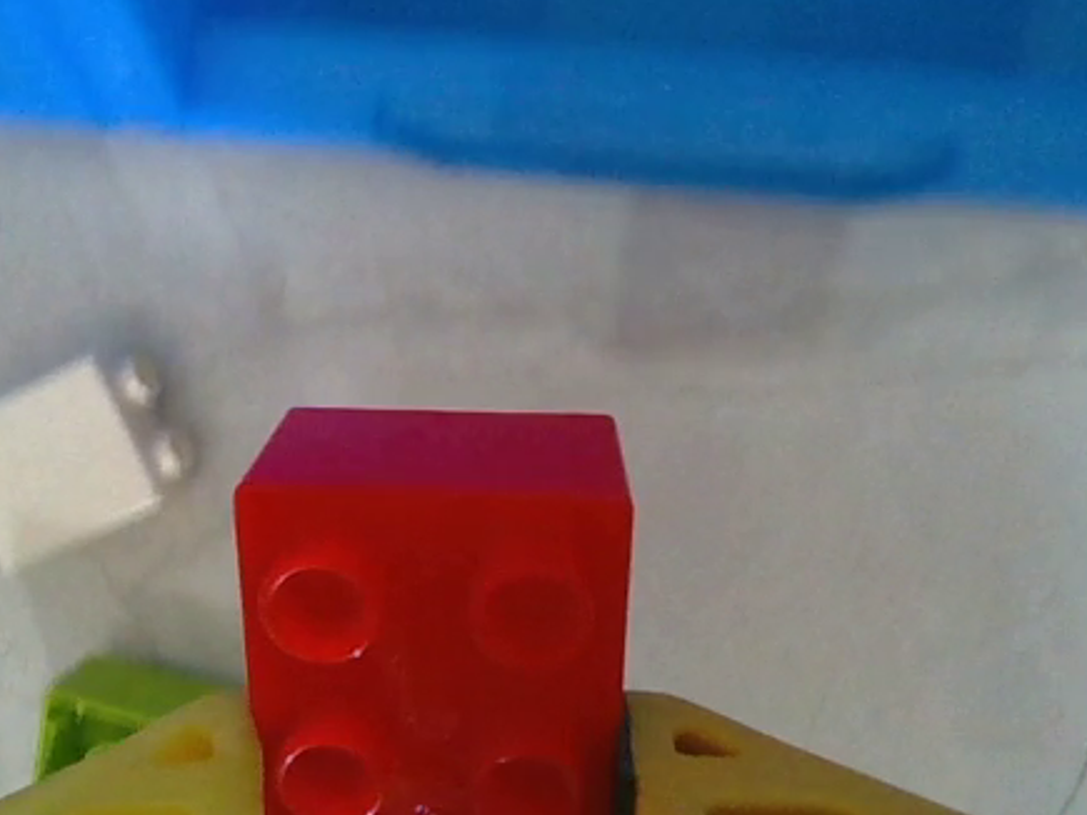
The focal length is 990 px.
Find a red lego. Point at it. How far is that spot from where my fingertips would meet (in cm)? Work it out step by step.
Where the fingertips would meet: pixel (448, 758), depth ≈ 9.3 cm
Red lego: pixel (436, 558), depth ≈ 7.8 cm
Ahead = object depth - fingertip depth = 7.8 - 9.3 = -1.5 cm
Right of the fingertips ≈ -0.1 cm
Down from the fingertips ≈ -2.2 cm
Total distance = √(ahead² + right² + down²) = √((-1.5)² + (-0.1)² + (-2.2)²) = 2.7 cm
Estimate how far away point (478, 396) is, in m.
0.19
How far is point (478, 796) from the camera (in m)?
0.08
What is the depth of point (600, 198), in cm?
18.4
